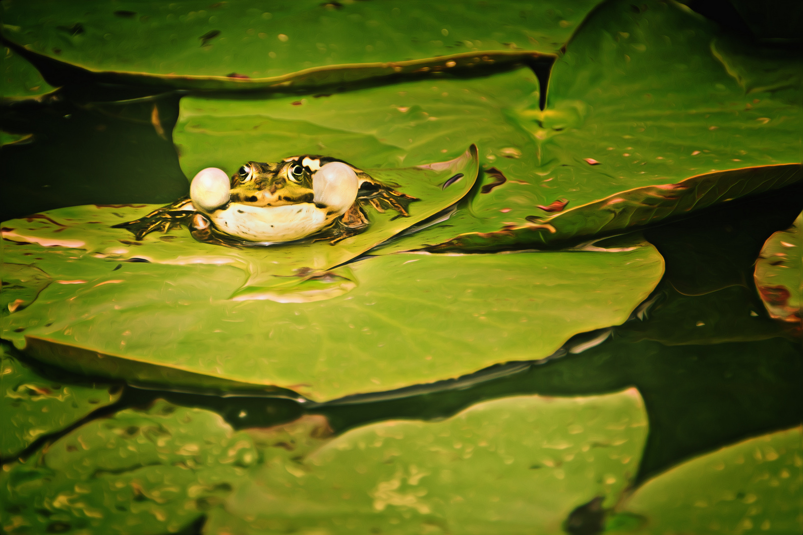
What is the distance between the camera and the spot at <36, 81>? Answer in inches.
Roughly 8.6 in.
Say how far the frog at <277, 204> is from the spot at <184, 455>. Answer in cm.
Roughly 7.6 cm.
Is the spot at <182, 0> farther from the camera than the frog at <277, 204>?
Yes.
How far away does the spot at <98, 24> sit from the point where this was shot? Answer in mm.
Roughly 212 mm.
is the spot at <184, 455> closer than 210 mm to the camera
Yes.
